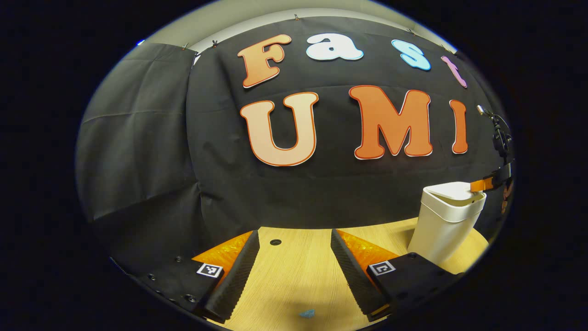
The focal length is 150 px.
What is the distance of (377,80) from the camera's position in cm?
37.6

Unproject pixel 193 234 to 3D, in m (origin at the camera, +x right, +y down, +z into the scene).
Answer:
(-0.389, 0.289, 0.421)

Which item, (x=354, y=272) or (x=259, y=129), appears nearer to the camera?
(x=354, y=272)

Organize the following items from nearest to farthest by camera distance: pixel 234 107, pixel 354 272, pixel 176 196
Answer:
pixel 354 272, pixel 176 196, pixel 234 107

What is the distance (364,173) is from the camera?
46.3 cm

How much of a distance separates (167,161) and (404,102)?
84.9 centimetres

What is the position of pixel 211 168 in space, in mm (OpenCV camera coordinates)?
(-323, 1, 516)

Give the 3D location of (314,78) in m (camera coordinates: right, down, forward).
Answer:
(0.076, -0.367, 0.431)

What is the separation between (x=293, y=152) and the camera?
19.69 inches

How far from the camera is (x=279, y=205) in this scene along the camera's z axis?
0.558 m

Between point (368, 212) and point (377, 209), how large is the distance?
0.040 metres

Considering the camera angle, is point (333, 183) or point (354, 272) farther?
point (333, 183)

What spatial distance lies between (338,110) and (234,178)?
1.604 ft

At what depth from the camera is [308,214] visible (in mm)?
541

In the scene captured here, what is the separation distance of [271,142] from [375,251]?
0.487m

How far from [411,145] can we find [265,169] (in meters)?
0.558

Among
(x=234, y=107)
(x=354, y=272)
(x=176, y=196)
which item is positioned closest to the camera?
(x=354, y=272)

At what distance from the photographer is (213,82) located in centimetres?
47.5

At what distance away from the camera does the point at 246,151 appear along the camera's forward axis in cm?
55.5

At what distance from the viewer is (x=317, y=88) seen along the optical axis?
436 millimetres

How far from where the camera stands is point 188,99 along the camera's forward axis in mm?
419

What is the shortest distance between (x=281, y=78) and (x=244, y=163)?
1.327 ft
